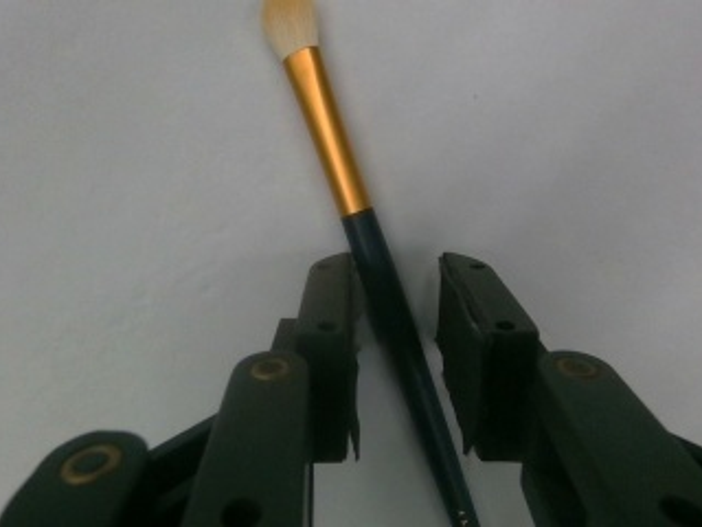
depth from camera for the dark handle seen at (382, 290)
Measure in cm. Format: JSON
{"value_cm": 10.8}
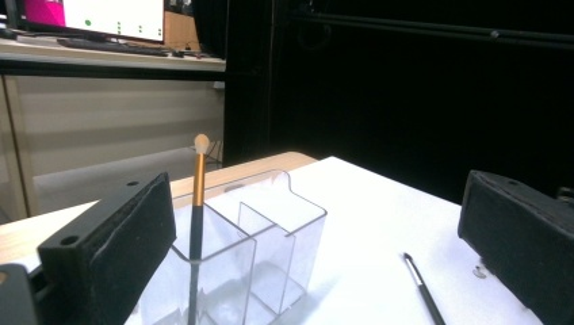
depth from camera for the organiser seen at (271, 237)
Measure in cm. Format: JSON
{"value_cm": 18.2}
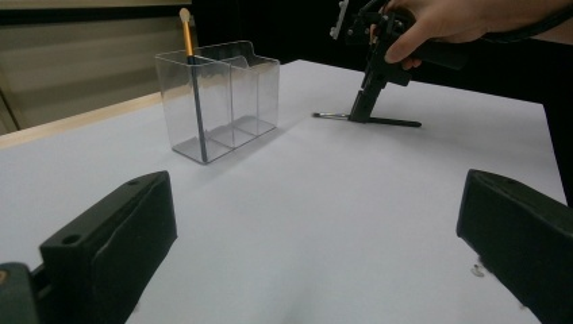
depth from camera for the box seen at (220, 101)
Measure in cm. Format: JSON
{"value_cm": 28.5}
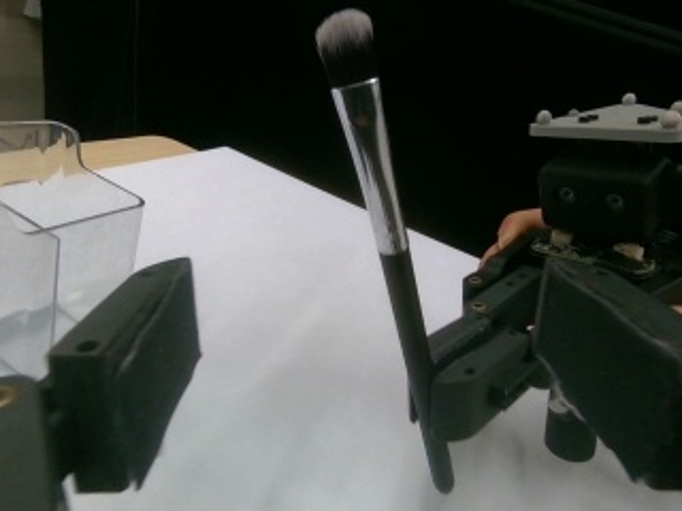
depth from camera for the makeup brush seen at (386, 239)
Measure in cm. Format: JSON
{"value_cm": 11.3}
